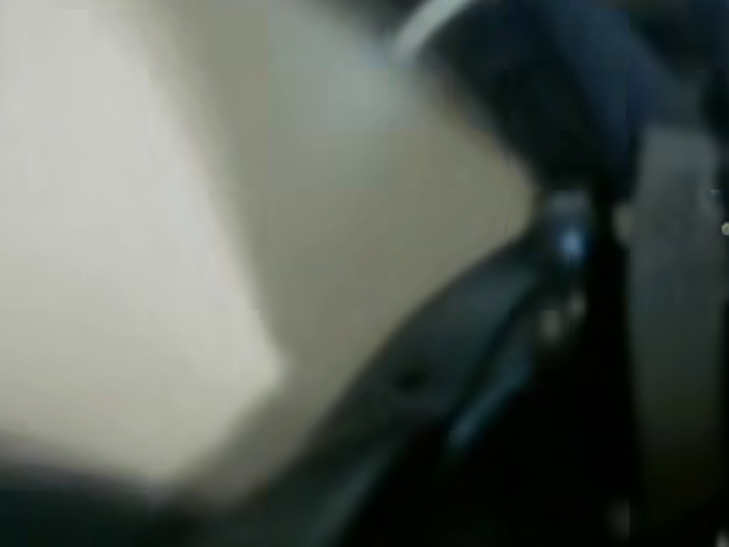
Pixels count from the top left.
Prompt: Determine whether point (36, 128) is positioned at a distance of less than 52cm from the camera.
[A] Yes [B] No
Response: [A]

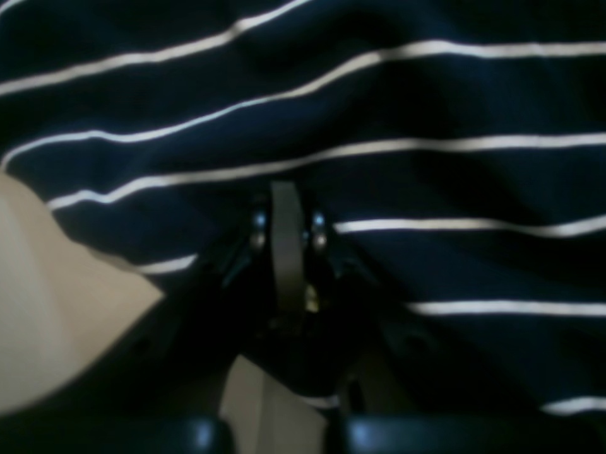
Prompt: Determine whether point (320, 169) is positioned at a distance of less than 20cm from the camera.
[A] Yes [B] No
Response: [A]

